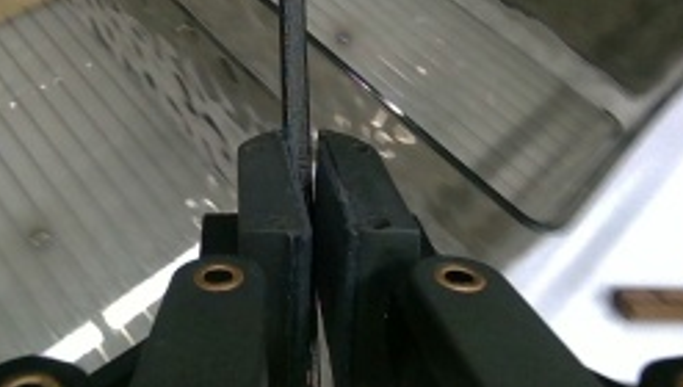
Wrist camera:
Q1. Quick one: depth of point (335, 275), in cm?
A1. 8.4 centimeters

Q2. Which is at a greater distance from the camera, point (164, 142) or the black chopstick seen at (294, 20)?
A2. point (164, 142)

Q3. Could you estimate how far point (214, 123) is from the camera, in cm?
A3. 22.8 centimeters

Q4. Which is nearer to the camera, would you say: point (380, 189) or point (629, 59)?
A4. point (380, 189)

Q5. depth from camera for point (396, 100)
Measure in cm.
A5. 29.6 centimeters

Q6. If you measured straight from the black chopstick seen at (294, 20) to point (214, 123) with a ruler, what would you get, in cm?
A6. 12.7 centimeters

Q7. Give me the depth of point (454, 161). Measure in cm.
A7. 19.1 centimeters

